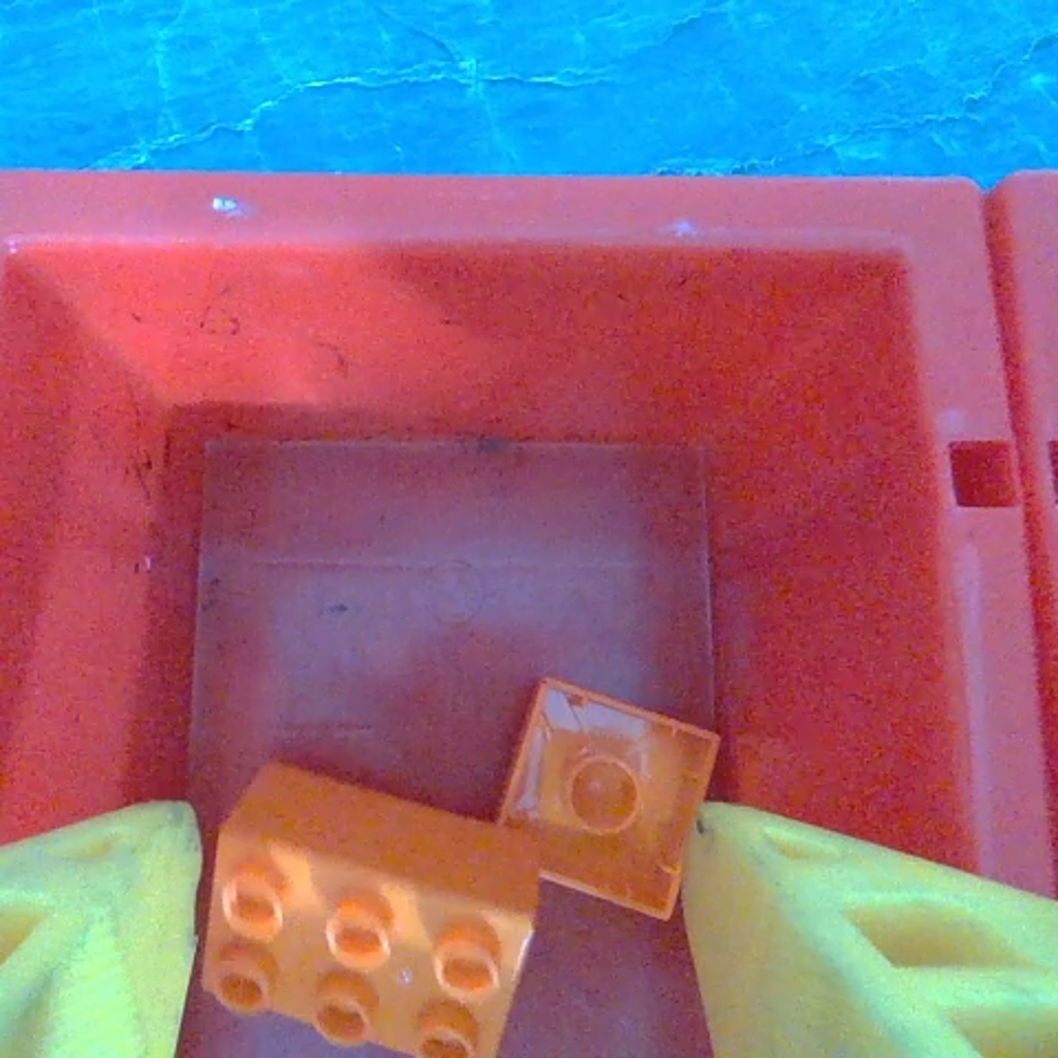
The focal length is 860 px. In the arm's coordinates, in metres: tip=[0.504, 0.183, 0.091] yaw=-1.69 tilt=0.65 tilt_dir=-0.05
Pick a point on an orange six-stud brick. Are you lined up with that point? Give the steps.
Orange six-stud brick: pixel (369, 904)
Going straight down, the gripper lands at: (462, 784)
Gap right in the picture ≈ -0.012 m
Gap up in the picture ≈ -0.011 m
Picture right, in the arm's axes = (cos(yaw), sin(yaw)) = (cos(-1.69), sin(-1.69)) = (-0.119, -0.993)
Picture up, in the arm's axes = (-sin(yaw), cos(yaw)) = (0.993, -0.119)
Move = gap right × picture right + gap up × picture up = -0.012 × (-0.119, -0.993) + (-0.011) × (0.993, -0.119) = (-0.009, 0.013) m
Target = tip + move = (0.504, 0.183) + (-0.009, 0.013) = (0.495, 0.196) m
Distance to move = √((-0.009)² + 0.013²) = 0.016 m
Lined up (within 0.02 m)? 0.016 < 0.02, so yes
